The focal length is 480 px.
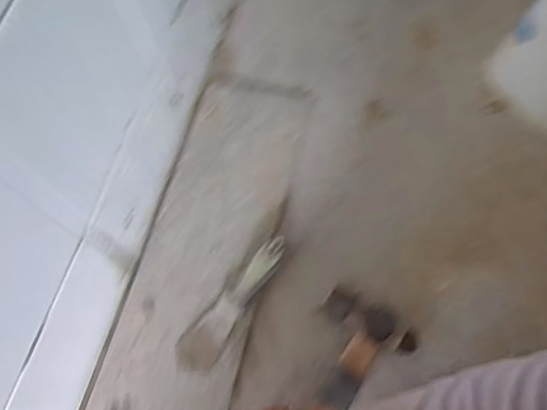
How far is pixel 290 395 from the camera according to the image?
523 mm

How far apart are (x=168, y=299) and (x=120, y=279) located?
6.0 cm

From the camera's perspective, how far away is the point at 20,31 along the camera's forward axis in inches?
13.67

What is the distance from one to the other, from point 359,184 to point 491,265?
0.183 metres

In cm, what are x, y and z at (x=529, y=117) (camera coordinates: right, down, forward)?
(33.1, -11.2, 61.7)

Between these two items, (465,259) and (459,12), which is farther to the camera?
(459,12)

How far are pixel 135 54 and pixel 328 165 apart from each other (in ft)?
0.902

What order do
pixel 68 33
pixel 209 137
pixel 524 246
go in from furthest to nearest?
pixel 209 137, pixel 524 246, pixel 68 33

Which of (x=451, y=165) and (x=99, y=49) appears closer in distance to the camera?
(x=99, y=49)

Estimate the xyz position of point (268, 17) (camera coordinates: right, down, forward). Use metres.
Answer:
(-0.007, -0.281, 0.714)

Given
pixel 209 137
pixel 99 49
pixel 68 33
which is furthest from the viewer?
pixel 209 137

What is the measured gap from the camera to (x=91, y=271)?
499 mm

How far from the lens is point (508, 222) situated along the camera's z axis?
582 millimetres

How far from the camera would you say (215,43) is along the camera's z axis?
2.259 feet

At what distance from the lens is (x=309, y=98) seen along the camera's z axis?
0.672 metres

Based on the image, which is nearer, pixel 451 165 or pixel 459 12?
pixel 451 165

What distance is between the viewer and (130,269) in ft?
1.892

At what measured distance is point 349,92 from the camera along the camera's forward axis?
0.678 m

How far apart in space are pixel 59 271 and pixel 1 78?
0.190 m

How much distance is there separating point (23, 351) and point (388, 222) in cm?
41.8

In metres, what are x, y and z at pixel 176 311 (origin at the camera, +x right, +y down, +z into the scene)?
(-0.113, 0.124, 0.556)

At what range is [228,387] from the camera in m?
0.526

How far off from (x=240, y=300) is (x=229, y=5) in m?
0.438
